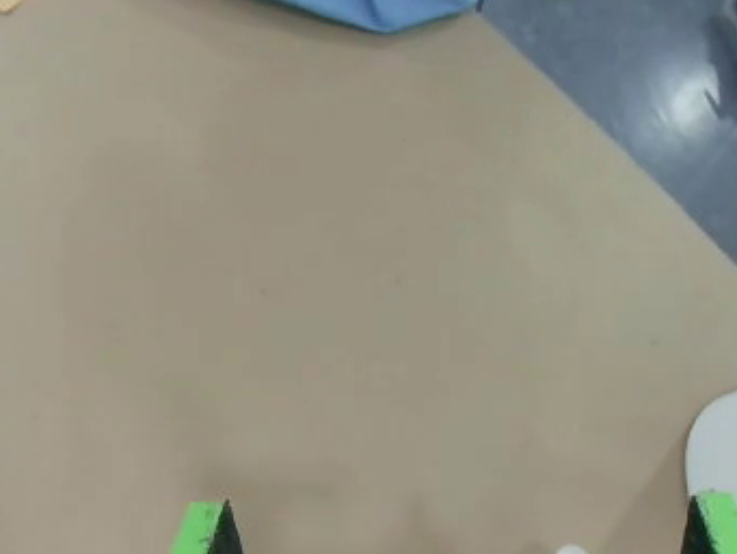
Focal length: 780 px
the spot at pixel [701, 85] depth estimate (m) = 1.7
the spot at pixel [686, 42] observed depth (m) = 1.8
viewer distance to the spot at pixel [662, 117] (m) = 1.7
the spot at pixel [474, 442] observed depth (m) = 0.5
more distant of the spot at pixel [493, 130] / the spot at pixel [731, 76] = spot at pixel [731, 76]
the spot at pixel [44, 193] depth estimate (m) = 0.5
